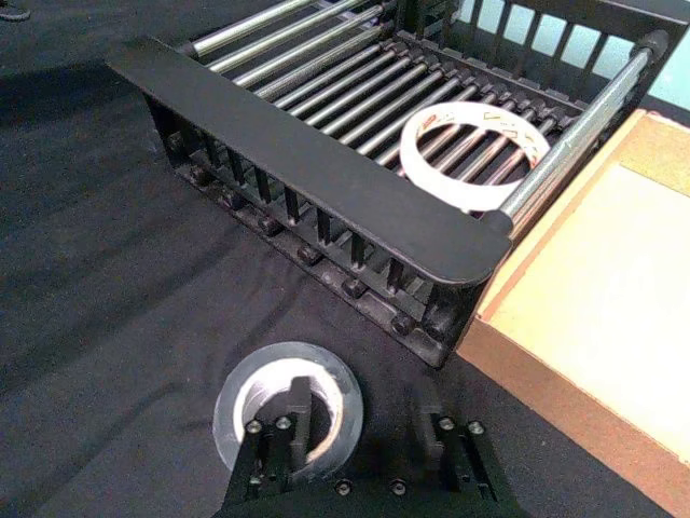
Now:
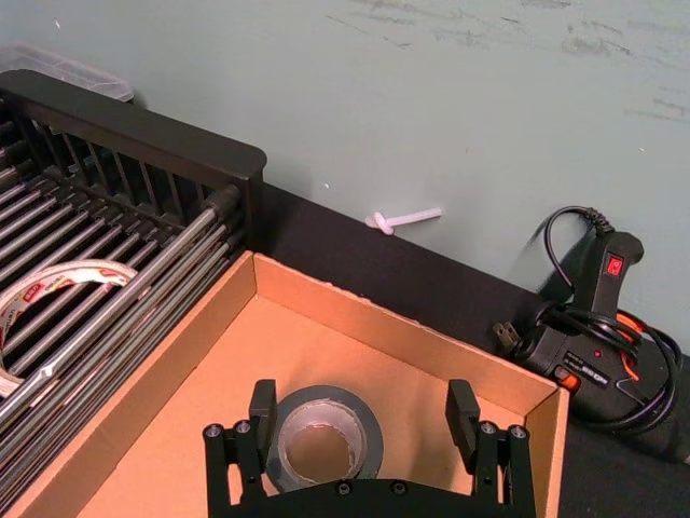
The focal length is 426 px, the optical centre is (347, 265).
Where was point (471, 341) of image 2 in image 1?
out of view
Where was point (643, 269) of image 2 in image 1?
out of view
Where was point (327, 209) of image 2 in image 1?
[664, 102]
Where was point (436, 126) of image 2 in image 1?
out of view
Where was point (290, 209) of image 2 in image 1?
hidden
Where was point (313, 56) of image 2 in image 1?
out of view
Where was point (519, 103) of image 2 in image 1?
out of view
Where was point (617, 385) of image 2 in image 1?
out of view
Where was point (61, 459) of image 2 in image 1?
[536, 233]
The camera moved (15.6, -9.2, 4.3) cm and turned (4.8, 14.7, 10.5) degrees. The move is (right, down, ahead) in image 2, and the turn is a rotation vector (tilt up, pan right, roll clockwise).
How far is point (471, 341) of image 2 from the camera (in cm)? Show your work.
In image 1: out of view, so can't triangulate
Estimated depth ≈ 28.7 cm
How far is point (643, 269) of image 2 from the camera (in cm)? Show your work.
In image 1: out of view, so can't triangulate
Estimated depth ≈ 27.7 cm
